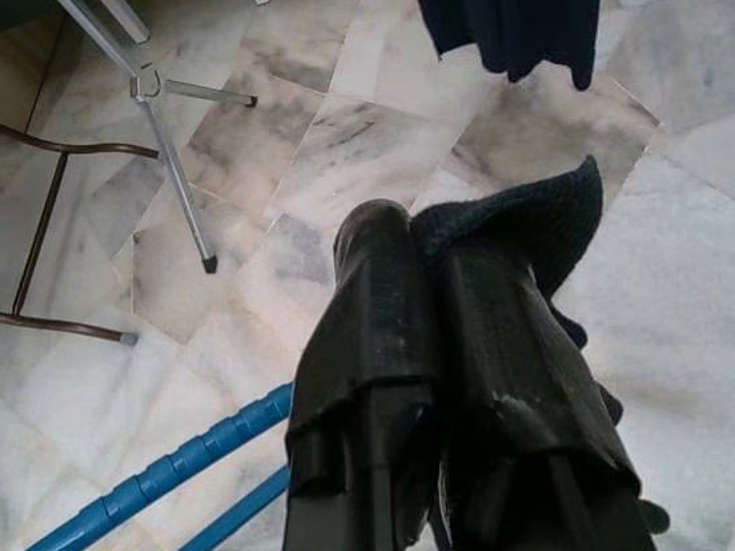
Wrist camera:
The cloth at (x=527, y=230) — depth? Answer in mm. 79
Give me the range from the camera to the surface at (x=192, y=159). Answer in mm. 1223
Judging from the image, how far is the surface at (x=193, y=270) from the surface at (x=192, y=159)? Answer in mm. 297
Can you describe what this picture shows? A black gripper points down over a marble-patterned floor, with dark fabric at its fingers and near the top, metal legs on the left and blue bars at the lower left.
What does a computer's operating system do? It manages the computer's hardware and lets other programs run on it.
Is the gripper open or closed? The gripper looks closed, with its two black fingers close together.
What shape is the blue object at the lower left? Long, thin and ridged
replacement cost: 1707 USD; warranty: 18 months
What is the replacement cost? 1707 USD
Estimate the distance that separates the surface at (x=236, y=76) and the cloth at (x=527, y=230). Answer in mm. 1357
